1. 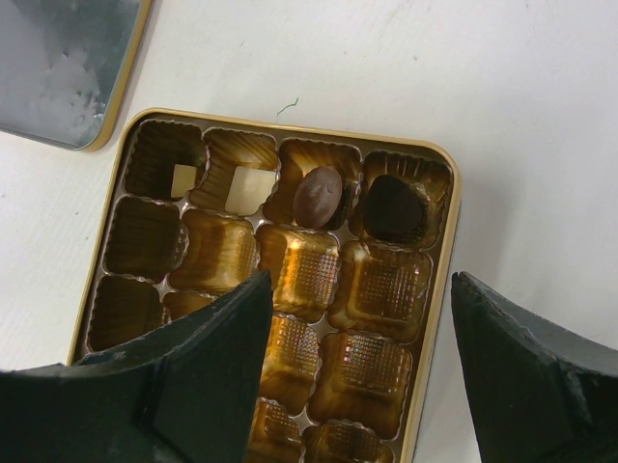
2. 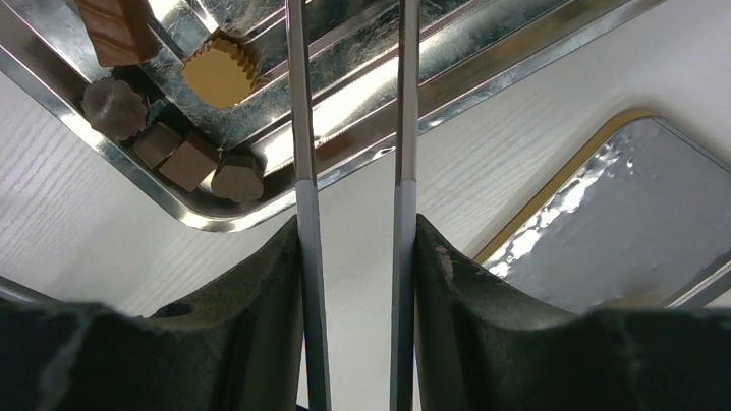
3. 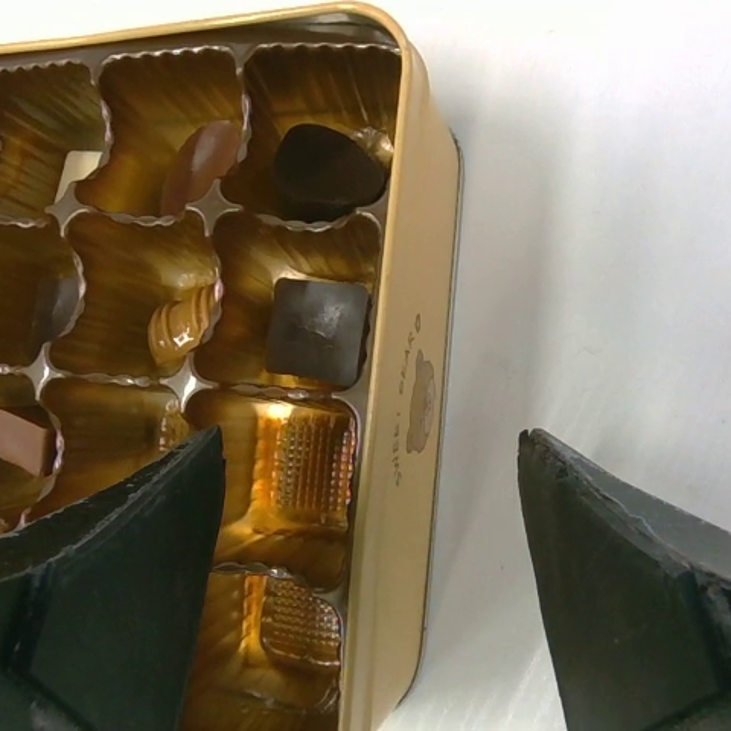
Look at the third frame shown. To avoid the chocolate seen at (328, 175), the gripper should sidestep right.
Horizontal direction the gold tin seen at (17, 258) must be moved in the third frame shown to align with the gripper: right.
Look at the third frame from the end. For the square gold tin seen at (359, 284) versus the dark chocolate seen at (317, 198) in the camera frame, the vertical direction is down.
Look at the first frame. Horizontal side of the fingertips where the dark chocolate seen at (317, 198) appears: left
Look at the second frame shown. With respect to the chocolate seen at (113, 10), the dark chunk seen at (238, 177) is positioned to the right in the frame.
